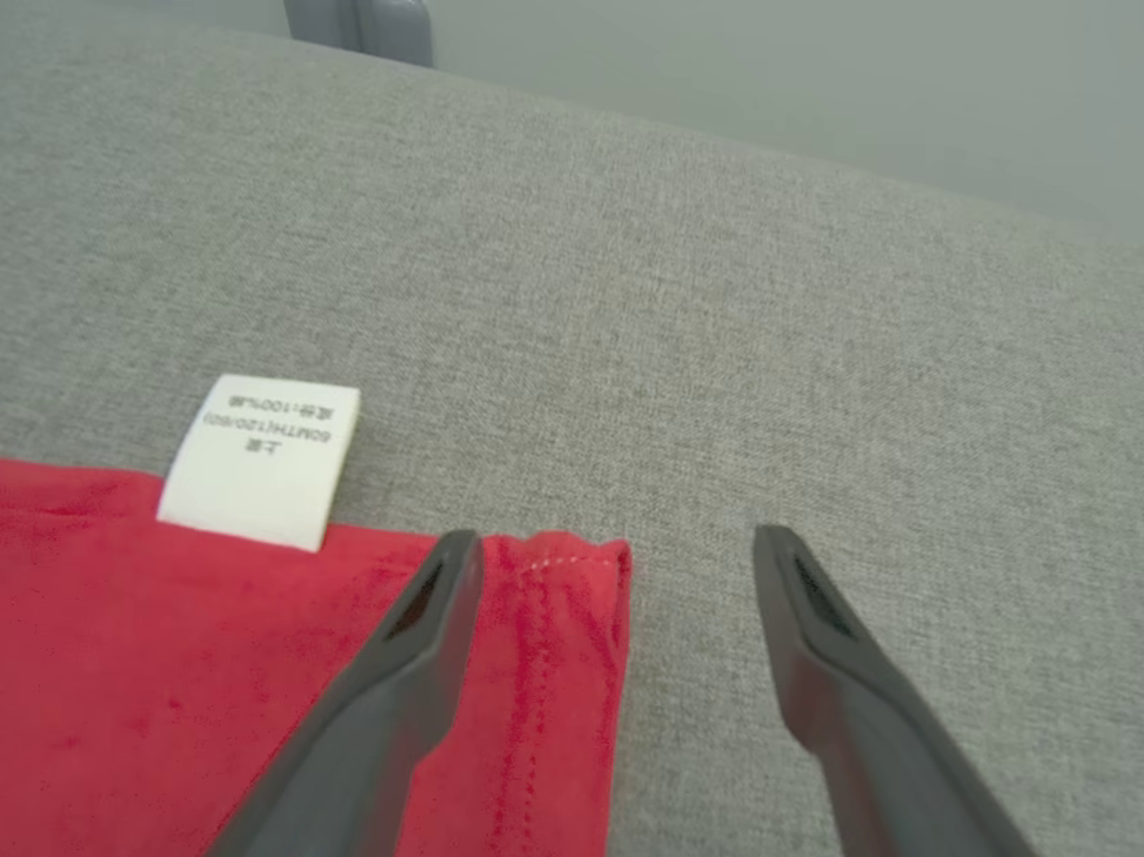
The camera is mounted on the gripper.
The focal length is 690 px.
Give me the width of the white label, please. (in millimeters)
29 millimeters.
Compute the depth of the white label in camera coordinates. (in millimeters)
122 millimeters.
